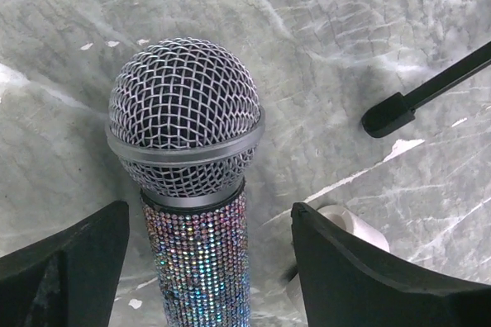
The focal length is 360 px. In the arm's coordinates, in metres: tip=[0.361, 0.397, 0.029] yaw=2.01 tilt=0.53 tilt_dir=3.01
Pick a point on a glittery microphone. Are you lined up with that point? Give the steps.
Glittery microphone: pixel (185, 128)
Going straight down, the gripper lands at: (208, 208)
Gap right in the picture ~ -0.015 m
Gap up in the picture ~ 0.048 m
Picture right, in the arm's axes = (cos(yaw), sin(yaw)) = (cos(2.01), sin(2.01)) = (-0.425, 0.905)
Picture up, in the arm's axes = (-sin(yaw), cos(yaw)) = (-0.905, -0.425)
Move = gap right * picture right + gap up * picture up = -0.015 * (-0.425, 0.905) + 0.048 * (-0.905, -0.425) = (-0.037, -0.034) m
Goal = tip + move = (0.361, 0.397) + (-0.037, -0.034) = (0.324, 0.363) m
Distance to move = sqrt((-0.037)**2 + (-0.034)**2) = 0.050 m
Lined up (within 0.02 m)? 0.050 >= 0.02, so no
